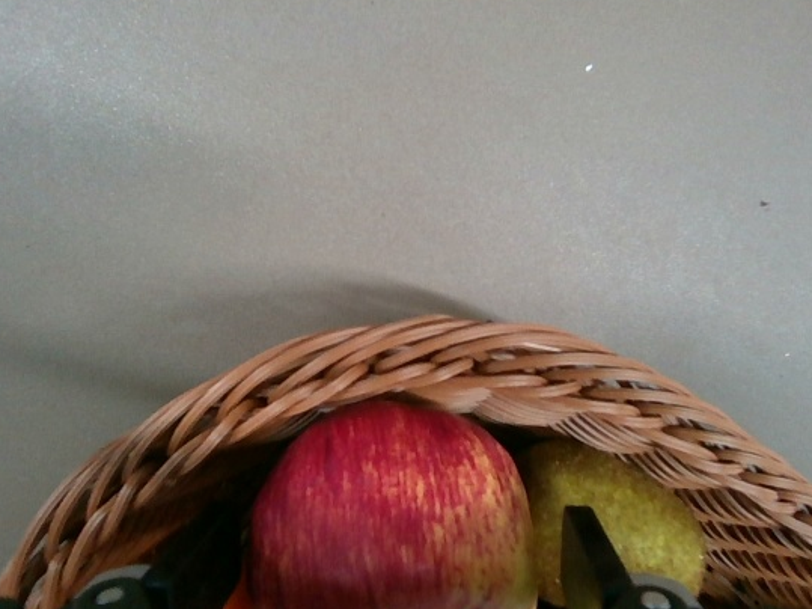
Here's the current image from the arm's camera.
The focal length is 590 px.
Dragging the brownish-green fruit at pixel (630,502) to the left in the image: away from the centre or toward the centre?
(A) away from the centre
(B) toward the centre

B

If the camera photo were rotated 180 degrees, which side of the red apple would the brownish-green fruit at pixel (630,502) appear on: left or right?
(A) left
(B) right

A

